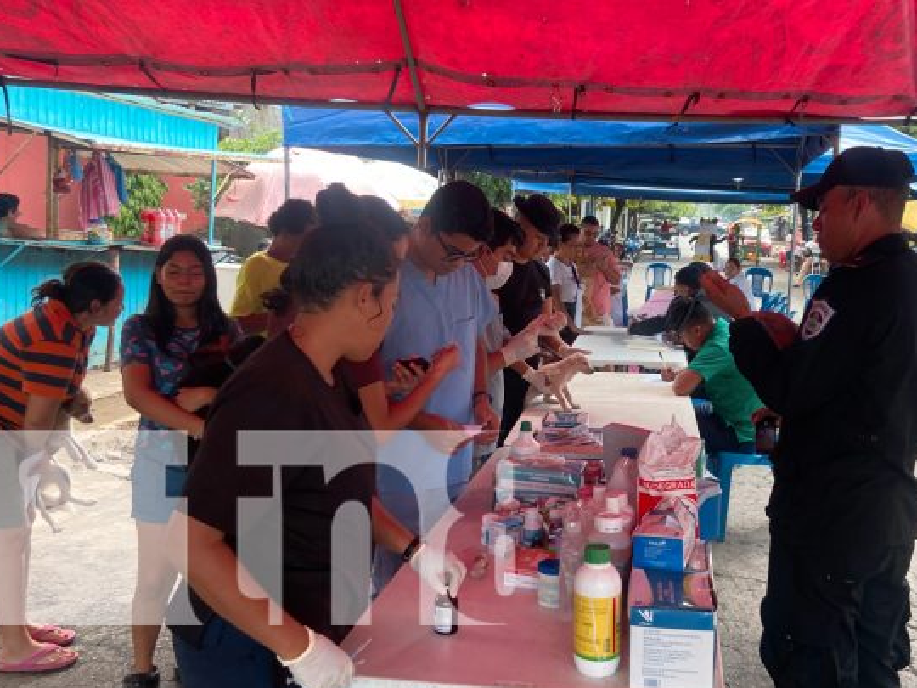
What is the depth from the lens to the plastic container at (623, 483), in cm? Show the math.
Edges: (634, 448), (628, 509)
Physical size parallel to the image plane ≈ 18.5 cm
Apparent size = √((634 - 628)² + (509 - 448)²) = 61 px
Focal length ≈ 870 px
Depth = focal length × physical size / apparent size = 870 × 18.5 / 61 = 263.9 cm
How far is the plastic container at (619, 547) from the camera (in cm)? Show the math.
Edges: (624, 515), (622, 578)
Physical size parallel to the image plane ≈ 15.5 cm
Apparent size = √((624 - 622)² + (578 - 515)²) = 63 px
Depth = focal length × physical size / apparent size = 870 × 15.5 / 63 = 214.0 cm
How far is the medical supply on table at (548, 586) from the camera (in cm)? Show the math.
Edges: (548, 557), (548, 609)
Physical size parallel to the image plane ≈ 12.0 cm
Apparent size = 609 - 557 = 52 px
Depth = focal length × physical size / apparent size = 870 × 12.0 / 52 = 200.8 cm
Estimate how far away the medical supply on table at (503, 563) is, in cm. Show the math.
Edges: (504, 532), (505, 595)
Physical size parallel to the image plane ≈ 15.8 cm
Apparent size = √((505 - 504)² + (595 - 532)²) = 63 px
Depth = focal length × physical size / apparent size = 870 × 15.8 / 63 = 218.2 cm
